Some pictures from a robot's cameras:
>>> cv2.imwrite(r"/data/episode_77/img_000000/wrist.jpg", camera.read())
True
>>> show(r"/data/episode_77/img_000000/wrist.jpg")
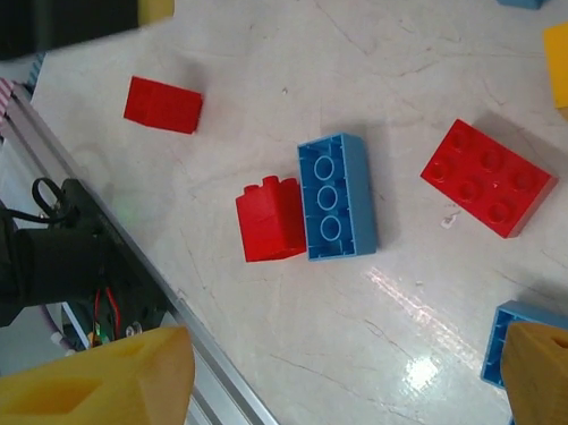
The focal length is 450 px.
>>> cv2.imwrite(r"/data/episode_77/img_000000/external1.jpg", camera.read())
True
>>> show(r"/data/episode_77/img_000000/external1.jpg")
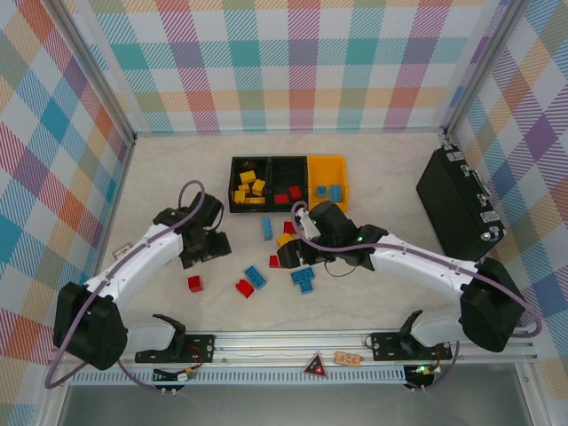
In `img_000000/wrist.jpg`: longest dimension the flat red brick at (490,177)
0.049 m
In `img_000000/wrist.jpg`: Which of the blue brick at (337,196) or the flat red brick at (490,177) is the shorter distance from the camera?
the flat red brick
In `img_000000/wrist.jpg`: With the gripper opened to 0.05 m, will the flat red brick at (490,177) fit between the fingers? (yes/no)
yes
